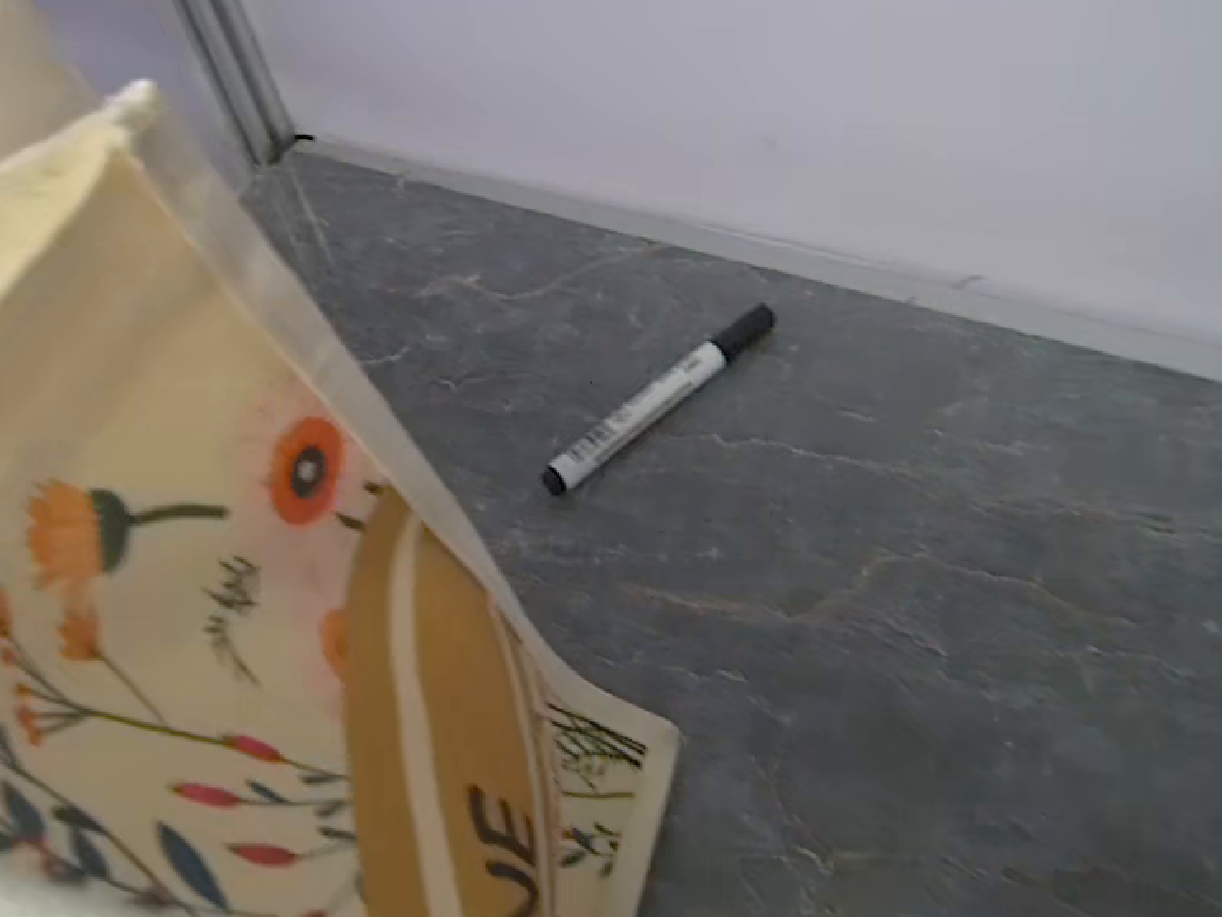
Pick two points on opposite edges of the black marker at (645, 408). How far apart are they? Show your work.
Real span ≈ 13.8 cm
Edge pixels: (546, 488), (770, 310)
Apparent span = √((770 - 546)² + (488 - 310)²) = 286 px
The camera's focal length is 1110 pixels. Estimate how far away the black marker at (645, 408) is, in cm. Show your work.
Depth = focal length · real span / apparent span = 1110 · 13.8 / 286 = 53.6 cm
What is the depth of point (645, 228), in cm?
61.5
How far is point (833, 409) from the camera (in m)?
0.498
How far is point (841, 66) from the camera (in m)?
0.509
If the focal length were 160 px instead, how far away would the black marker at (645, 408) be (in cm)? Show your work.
Depth = focal length · real span / apparent span = 160 · 13.8 / 286 = 7.7 cm
